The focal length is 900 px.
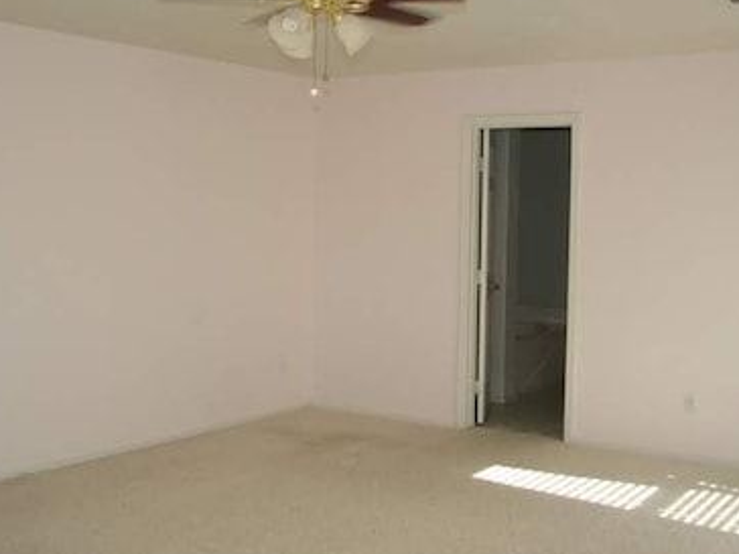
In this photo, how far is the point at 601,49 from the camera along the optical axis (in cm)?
524

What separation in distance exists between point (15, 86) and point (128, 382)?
6.15 ft

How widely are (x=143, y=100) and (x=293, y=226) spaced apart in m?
1.63

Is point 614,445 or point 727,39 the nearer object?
point 727,39

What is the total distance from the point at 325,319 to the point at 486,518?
277cm

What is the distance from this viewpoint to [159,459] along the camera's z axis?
5325mm

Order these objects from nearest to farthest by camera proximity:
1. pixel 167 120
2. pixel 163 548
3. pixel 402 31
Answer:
pixel 163 548, pixel 402 31, pixel 167 120

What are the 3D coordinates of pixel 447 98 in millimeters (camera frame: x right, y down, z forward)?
(539, -1230, 6156)

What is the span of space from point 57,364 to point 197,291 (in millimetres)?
1114

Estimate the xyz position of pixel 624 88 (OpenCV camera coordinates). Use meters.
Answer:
(1.58, -1.17, 5.53)

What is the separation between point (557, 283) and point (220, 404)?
3318 mm

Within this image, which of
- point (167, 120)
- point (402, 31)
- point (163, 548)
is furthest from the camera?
point (167, 120)

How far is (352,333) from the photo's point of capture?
22.1ft

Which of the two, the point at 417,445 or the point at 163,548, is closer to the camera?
the point at 163,548

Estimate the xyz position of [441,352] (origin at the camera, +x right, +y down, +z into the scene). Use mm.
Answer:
(505, 523, 6330)

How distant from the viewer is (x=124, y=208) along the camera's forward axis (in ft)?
17.8

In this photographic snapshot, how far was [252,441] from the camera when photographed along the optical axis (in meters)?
5.79

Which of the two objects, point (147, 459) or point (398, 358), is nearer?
point (147, 459)

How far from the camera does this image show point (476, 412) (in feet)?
21.0

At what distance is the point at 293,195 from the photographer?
6668 mm

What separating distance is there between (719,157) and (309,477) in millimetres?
3006

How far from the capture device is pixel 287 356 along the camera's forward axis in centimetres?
670

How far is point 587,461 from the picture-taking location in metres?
5.41
